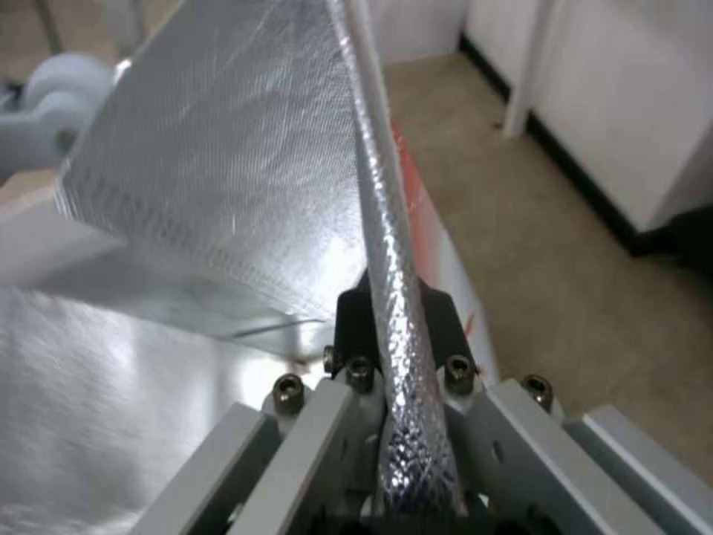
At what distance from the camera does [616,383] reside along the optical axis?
0.738m

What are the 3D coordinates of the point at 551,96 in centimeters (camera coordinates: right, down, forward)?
(54.6, -36.0, 100.8)

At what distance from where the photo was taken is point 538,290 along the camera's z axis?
34.00 inches

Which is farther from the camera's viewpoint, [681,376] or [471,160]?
[471,160]

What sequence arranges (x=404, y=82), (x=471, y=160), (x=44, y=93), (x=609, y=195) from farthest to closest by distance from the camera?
1. (x=404, y=82)
2. (x=471, y=160)
3. (x=609, y=195)
4. (x=44, y=93)

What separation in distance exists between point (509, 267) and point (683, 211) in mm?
454

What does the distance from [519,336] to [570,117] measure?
50.1 cm

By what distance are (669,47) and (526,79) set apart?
0.357 meters

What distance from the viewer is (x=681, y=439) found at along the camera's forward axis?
0.681 metres

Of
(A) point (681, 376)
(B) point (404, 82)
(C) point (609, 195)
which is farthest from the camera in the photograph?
(B) point (404, 82)

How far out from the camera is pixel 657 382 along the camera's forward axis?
74.4cm

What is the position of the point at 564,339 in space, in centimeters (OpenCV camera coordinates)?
(45.8, 12.1, 79.2)

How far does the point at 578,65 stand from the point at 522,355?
57.8cm

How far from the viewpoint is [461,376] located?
0.092 meters

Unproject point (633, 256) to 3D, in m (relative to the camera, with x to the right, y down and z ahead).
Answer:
(0.717, -0.020, 0.925)

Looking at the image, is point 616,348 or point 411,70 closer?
point 616,348

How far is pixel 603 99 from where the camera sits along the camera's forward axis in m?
0.858

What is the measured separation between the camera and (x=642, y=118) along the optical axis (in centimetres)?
78.6

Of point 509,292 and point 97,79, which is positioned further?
point 509,292

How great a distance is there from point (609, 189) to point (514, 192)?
232 millimetres

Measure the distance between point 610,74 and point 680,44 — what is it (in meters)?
0.137

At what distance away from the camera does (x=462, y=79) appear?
4.599ft

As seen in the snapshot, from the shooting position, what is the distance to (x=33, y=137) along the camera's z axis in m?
0.325
